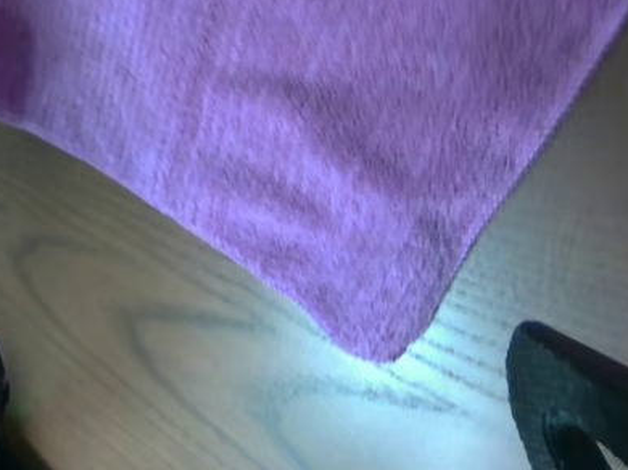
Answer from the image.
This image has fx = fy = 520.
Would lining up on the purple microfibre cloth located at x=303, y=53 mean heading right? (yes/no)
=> Yes.
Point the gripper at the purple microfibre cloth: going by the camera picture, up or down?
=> Up.
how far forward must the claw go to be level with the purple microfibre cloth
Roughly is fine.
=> 14 cm.
